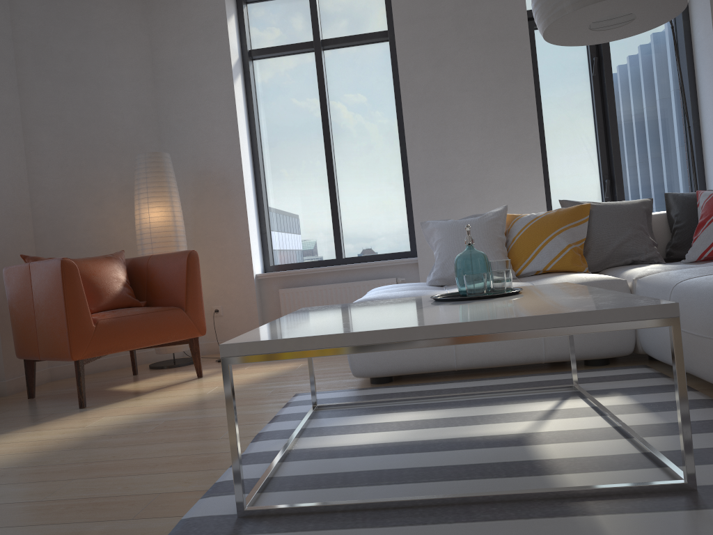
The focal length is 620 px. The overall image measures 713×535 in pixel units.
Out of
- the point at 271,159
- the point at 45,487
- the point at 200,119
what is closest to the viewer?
the point at 45,487

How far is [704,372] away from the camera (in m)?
2.18

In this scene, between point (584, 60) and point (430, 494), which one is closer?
point (430, 494)

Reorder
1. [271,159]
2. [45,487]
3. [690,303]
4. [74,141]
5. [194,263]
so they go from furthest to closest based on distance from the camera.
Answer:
[271,159], [74,141], [194,263], [690,303], [45,487]

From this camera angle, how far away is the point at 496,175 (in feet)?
15.4

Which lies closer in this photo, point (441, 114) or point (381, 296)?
point (381, 296)

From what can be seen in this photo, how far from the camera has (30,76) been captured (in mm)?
4390

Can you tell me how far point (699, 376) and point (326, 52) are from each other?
13.3ft

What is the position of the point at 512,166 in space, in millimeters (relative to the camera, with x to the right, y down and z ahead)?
(1183, -766, 4671)

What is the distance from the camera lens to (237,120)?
16.0ft

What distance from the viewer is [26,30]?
14.4 feet

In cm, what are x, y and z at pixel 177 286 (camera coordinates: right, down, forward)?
(-109, 12, 378)

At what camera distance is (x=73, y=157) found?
4.54m

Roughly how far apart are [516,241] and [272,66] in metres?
2.88

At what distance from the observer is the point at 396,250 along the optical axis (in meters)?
5.24

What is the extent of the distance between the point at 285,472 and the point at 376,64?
4.13 meters

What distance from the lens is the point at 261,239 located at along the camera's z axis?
206 inches

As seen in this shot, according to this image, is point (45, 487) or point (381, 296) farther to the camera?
point (381, 296)

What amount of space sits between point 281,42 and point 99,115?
1646 millimetres

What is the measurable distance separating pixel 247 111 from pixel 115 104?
1.05 metres

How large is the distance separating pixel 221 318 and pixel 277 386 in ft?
5.87

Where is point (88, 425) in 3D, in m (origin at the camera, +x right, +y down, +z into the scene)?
(-1.22, 0.72, 2.80)

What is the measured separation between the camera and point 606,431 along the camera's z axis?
75.2 inches
